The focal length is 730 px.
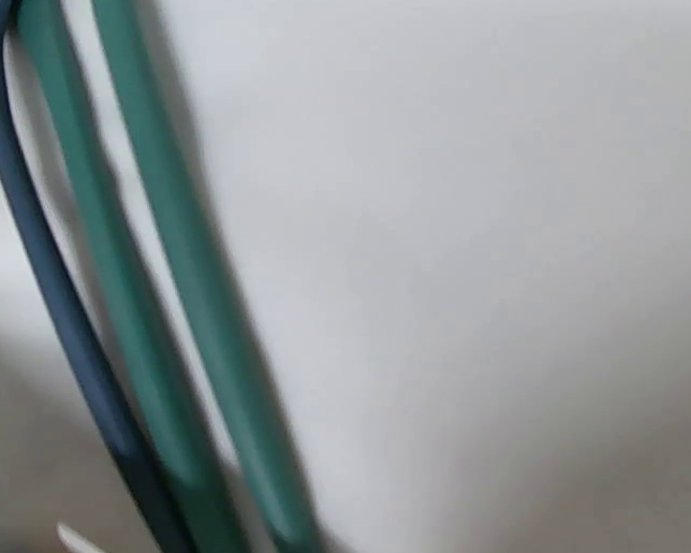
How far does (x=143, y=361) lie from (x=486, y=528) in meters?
0.060

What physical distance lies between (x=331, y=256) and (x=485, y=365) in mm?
26

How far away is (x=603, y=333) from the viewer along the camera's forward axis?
87 mm

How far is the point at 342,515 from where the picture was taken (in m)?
0.107

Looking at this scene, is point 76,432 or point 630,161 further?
point 76,432

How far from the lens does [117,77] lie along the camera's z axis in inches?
4.21

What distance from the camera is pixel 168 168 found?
10.7 centimetres

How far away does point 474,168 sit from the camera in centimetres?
9.1

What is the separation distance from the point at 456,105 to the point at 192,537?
0.082 m

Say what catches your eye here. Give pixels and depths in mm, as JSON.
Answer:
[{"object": "napkin", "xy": [520, 215], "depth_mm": 90}]

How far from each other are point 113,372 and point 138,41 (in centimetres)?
5.6

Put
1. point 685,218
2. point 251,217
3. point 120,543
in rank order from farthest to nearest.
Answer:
point 120,543, point 251,217, point 685,218

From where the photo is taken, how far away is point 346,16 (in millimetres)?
96

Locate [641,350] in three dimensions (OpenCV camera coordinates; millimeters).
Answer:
(37, 9, 85)

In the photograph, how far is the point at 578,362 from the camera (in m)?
0.089

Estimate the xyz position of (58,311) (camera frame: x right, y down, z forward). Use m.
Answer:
(-0.050, 0.005, 0.118)

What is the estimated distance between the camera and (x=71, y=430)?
13.0 centimetres

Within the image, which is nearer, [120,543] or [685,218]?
[685,218]
